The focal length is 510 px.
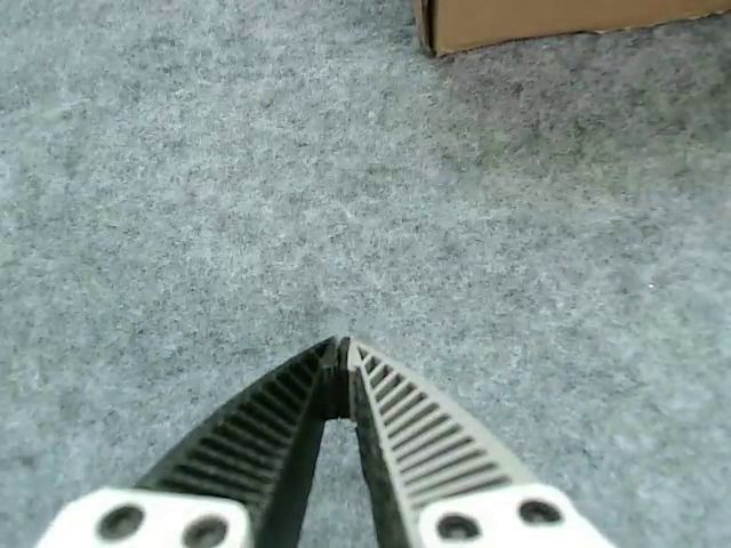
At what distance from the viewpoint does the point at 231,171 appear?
0.510ft

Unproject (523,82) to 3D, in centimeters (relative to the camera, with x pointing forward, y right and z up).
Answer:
(15.0, 4.6, 5.5)

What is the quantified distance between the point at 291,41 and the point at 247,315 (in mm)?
87

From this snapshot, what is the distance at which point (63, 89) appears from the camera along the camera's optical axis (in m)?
0.169

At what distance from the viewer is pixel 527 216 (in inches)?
5.58

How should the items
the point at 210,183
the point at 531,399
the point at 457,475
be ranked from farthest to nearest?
the point at 210,183 > the point at 531,399 > the point at 457,475

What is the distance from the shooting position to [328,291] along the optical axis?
0.473ft

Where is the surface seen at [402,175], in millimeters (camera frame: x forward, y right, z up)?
(148, 11, 29)

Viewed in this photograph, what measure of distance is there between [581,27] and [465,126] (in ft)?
0.144

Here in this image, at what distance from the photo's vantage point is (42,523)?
0.463ft

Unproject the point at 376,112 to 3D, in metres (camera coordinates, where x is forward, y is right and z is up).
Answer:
(0.153, 0.003, 0.048)

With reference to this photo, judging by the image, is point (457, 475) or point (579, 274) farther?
point (579, 274)

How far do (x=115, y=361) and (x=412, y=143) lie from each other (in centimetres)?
10.6

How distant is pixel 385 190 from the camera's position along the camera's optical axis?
14.8 centimetres

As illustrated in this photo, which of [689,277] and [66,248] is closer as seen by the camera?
[689,277]

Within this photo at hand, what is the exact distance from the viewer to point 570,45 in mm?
150

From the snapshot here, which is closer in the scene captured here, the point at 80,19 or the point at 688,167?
the point at 688,167

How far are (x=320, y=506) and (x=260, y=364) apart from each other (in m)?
0.040

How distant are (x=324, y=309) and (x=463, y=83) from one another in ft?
0.254

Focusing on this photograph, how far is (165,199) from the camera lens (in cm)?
15.6

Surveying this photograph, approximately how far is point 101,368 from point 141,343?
0.044 ft

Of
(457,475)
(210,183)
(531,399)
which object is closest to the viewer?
(457,475)

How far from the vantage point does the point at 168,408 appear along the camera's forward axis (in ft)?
0.470
